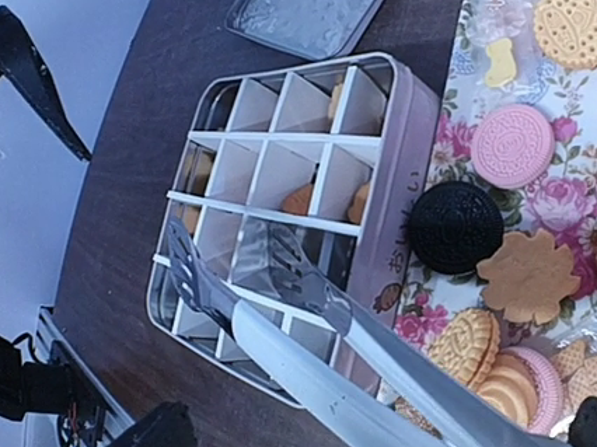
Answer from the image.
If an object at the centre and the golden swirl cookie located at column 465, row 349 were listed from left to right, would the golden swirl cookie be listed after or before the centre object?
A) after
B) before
A
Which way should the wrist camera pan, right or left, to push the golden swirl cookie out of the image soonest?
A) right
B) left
B
